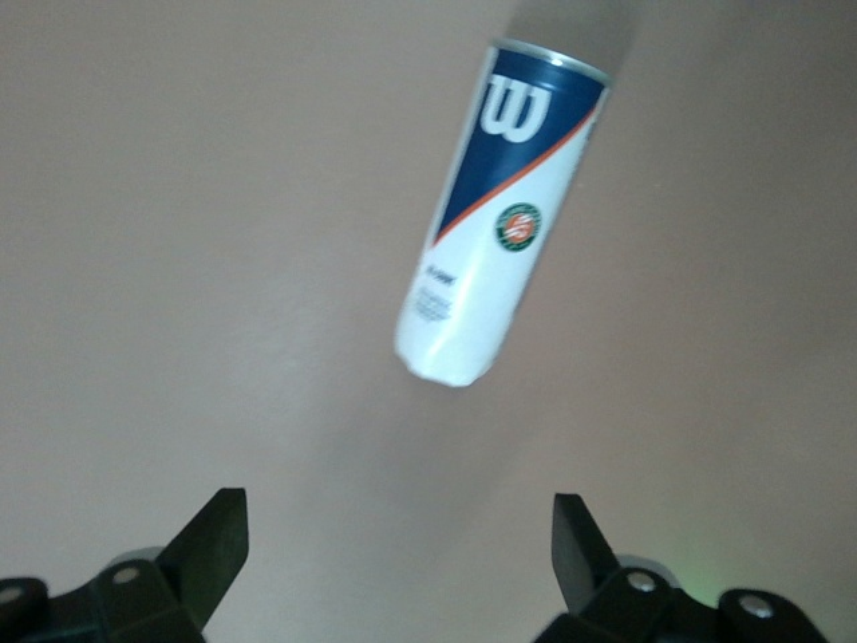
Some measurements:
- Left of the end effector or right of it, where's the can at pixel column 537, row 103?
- Right, that's it.
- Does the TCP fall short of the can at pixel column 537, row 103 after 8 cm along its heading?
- yes
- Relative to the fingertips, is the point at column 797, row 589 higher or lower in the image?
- In the image, the point at column 797, row 589 appears lower than the fingertips.
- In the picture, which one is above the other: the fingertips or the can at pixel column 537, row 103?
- In the picture, the can at pixel column 537, row 103 is above the fingertips.
